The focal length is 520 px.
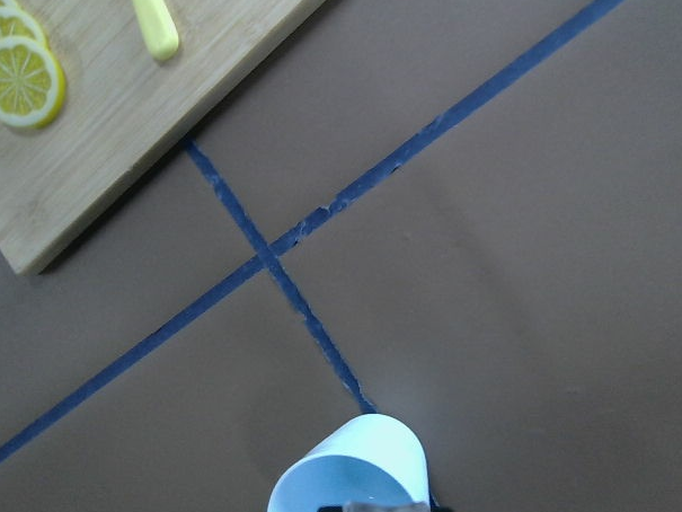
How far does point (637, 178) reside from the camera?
0.277 m

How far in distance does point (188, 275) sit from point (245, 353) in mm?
64

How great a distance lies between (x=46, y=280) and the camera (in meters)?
0.375

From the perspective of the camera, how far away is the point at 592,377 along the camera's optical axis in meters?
0.287

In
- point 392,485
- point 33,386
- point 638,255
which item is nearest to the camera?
point 638,255

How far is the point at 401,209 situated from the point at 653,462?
195 mm

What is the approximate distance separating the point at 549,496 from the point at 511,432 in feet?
0.134

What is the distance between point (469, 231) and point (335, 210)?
3.19 inches

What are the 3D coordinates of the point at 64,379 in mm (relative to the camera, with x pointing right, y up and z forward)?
(-199, -89, 375)

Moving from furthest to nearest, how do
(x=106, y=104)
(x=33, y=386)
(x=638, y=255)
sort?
(x=33, y=386) > (x=106, y=104) > (x=638, y=255)

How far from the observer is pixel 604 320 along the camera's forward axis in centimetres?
28.4

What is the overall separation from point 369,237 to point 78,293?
213mm

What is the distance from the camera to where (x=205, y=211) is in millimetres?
341

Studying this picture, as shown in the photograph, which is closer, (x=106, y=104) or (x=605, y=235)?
(x=605, y=235)

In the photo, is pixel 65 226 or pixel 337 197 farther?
pixel 65 226

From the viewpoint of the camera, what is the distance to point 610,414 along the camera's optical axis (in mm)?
285

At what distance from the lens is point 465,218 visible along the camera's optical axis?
0.300 meters

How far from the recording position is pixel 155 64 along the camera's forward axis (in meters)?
0.328

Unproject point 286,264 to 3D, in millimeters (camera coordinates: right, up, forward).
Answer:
(-34, -5, 328)

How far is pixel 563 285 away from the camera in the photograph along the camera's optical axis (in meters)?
0.289

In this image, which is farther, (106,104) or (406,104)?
(106,104)

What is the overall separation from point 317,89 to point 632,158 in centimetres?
18.2

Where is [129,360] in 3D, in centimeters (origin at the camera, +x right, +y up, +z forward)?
(-14.6, -7.2, 36.0)
